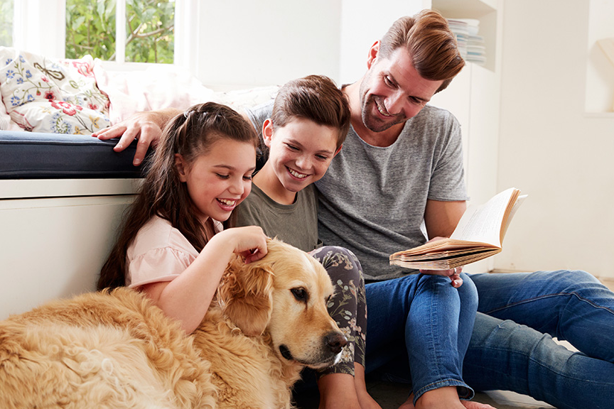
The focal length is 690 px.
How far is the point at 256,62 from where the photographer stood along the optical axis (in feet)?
12.8

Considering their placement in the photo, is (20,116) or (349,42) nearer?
(20,116)

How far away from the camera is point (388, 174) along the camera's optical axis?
227 cm

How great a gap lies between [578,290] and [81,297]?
142 centimetres

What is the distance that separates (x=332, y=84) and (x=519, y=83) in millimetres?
3138

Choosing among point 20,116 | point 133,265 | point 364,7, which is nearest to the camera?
point 133,265

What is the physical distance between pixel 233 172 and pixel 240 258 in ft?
0.72

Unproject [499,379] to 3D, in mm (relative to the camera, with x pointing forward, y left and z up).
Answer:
(2043, -562, -512)

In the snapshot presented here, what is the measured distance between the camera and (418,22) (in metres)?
2.11

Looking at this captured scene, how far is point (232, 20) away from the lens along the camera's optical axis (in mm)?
3875

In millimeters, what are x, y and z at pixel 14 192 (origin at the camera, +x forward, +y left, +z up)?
(1531, 662, 28)

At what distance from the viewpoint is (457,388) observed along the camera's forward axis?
5.88 ft

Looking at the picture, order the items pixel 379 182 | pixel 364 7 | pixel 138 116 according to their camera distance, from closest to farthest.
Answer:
pixel 138 116, pixel 379 182, pixel 364 7

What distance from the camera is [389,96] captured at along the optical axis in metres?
2.11

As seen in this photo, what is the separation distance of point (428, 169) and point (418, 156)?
0.18ft

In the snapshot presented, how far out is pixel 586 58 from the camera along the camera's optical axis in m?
4.68

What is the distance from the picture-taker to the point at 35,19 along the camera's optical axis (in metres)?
3.63

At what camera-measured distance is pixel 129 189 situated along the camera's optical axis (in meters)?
1.83

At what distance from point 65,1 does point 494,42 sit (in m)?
2.74

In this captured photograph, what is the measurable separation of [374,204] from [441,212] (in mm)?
228

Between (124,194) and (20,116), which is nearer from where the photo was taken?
(124,194)

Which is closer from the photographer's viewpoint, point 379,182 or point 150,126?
point 150,126

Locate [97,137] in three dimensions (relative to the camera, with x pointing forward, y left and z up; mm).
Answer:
(1782, 546, 175)
